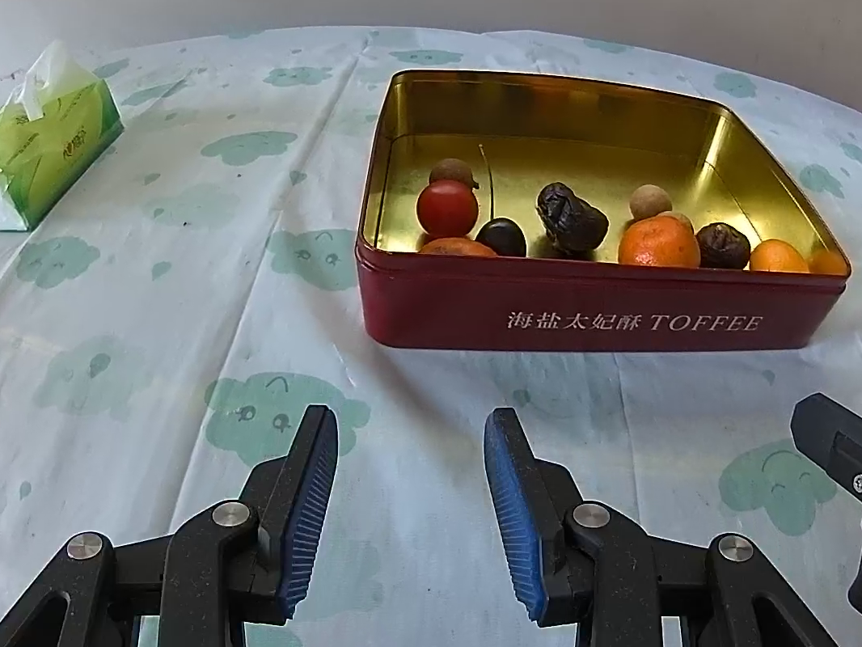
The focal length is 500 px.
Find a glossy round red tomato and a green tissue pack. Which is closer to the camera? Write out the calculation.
Glossy round red tomato: pixel (447, 205), depth ~ 23.9 cm
Green tissue pack: pixel (57, 124), depth ~ 28.6 cm
Compare the depths: 23.9 < 28.6
Answer: glossy round red tomato
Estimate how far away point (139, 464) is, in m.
0.169
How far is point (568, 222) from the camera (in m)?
0.228
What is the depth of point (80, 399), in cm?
18.8
